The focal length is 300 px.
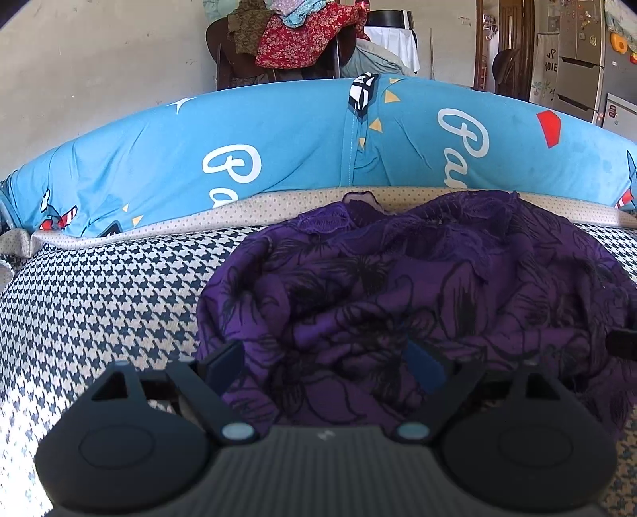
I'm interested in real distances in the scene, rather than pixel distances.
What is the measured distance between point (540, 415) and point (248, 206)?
14.85 inches

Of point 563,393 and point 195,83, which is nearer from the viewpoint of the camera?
point 563,393

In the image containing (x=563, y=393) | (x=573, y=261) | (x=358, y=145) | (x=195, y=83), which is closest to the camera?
(x=563, y=393)

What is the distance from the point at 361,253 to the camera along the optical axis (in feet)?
0.913

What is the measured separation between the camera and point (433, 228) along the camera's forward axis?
0.887 feet

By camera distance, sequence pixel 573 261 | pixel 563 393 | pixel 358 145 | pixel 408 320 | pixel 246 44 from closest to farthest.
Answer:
1. pixel 563 393
2. pixel 408 320
3. pixel 573 261
4. pixel 358 145
5. pixel 246 44

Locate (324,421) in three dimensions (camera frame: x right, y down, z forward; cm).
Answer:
(0.0, 8.7, 16.0)

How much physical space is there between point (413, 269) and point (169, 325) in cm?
23.7

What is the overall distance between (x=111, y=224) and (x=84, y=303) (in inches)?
5.55

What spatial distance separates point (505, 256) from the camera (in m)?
0.220

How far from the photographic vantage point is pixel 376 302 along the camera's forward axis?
0.201 metres

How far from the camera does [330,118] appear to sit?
13.55 inches

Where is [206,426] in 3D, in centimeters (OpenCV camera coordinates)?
(-2.9, 3.7, 6.1)

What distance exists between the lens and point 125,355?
0.794ft

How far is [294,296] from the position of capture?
0.750ft

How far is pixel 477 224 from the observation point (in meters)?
0.268

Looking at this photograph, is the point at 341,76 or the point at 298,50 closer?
the point at 298,50

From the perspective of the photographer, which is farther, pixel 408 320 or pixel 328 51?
pixel 328 51

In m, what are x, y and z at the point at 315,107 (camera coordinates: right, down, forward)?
(-0.012, -0.214, 0.340)

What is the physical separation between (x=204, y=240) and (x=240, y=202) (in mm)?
70

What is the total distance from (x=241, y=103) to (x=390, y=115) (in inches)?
7.84

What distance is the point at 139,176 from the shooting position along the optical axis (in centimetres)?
35.8

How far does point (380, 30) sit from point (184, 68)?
1.017m
